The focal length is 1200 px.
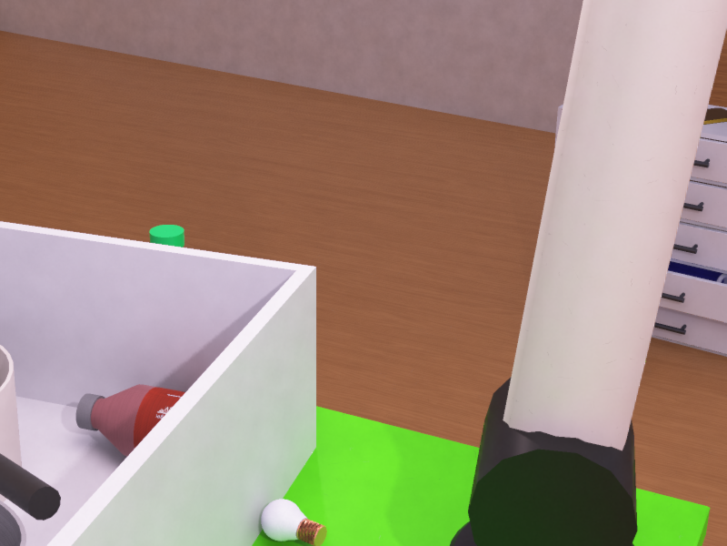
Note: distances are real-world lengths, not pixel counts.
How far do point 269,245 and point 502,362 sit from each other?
0.83 metres

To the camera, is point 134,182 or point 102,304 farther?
point 134,182

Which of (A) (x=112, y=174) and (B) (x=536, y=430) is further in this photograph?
(A) (x=112, y=174)

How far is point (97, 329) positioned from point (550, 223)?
0.47 metres

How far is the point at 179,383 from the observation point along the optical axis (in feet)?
3.41

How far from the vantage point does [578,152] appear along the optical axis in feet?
2.28

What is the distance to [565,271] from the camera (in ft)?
2.36

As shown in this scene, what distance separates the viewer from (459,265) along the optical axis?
3.04 meters

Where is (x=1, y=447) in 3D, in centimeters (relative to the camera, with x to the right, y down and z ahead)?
(-28.1, 13.5, 93.4)

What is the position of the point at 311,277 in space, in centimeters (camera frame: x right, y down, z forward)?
(-4.2, 0.3, 95.9)

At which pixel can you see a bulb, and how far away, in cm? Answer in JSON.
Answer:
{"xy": [291, 523], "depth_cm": 89.8}

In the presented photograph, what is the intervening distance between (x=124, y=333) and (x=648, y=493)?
46.0cm

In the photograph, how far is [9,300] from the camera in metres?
1.06

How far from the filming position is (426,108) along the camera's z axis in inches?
169.59

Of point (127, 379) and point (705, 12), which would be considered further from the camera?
point (127, 379)

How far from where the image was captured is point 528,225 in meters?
3.30

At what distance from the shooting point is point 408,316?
2774 mm

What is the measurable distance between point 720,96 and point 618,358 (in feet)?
8.70
